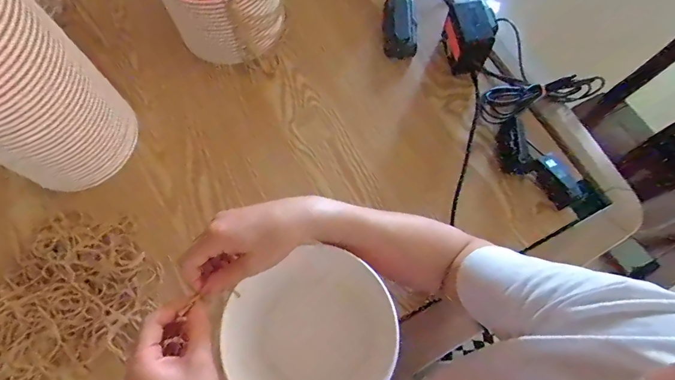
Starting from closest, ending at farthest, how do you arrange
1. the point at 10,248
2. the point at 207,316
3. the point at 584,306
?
the point at 584,306, the point at 207,316, the point at 10,248

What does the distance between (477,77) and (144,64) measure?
50.3cm

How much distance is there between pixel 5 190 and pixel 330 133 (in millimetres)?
446

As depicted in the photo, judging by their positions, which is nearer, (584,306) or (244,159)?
(584,306)

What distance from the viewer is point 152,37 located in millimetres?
642

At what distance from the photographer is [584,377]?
255mm

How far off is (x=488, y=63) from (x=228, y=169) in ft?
1.325

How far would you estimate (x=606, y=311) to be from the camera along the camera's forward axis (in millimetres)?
272

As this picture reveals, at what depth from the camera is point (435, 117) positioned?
0.587 metres

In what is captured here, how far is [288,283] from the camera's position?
1.574ft

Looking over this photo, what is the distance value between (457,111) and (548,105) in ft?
0.433

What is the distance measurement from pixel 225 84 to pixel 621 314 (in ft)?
1.818

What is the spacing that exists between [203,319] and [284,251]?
8.9 centimetres

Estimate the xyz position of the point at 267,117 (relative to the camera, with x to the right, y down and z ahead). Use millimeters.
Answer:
(-104, -107, 590)

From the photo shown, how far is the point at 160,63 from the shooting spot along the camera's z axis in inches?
24.56

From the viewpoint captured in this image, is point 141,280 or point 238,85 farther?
point 238,85

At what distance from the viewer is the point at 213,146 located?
577 mm

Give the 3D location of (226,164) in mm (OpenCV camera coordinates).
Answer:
(-157, -36, 567)

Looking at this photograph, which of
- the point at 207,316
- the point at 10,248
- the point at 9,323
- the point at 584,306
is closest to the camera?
the point at 584,306

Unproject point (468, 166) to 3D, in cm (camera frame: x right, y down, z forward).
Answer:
(18.0, -3.3, 55.1)

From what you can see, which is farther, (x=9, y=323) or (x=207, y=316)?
(x=9, y=323)

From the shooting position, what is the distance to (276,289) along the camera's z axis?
1.573 ft

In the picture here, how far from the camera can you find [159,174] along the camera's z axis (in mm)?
560
